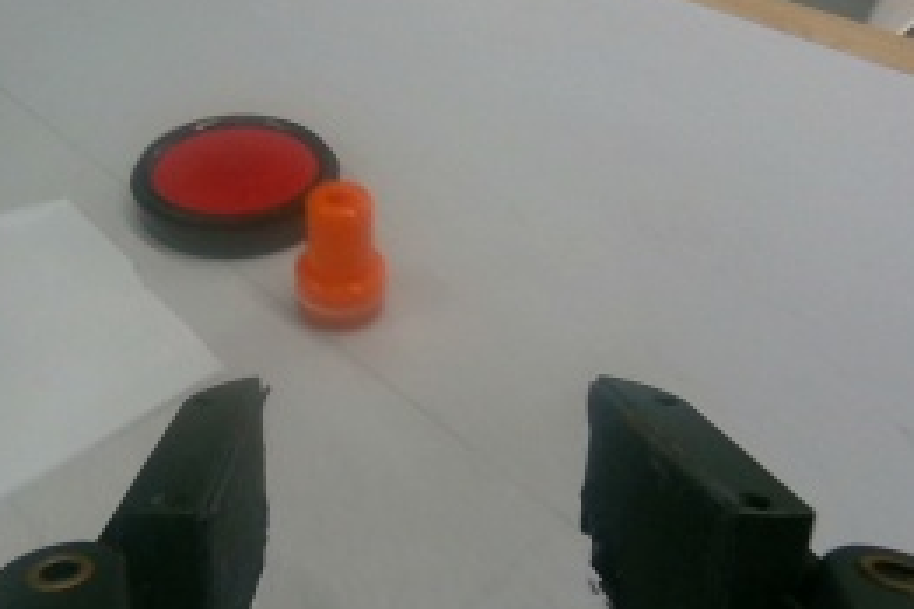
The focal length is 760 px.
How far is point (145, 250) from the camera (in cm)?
24.5
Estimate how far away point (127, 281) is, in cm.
23.4
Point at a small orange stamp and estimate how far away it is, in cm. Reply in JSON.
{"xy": [341, 253], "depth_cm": 20.4}
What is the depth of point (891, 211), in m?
0.26
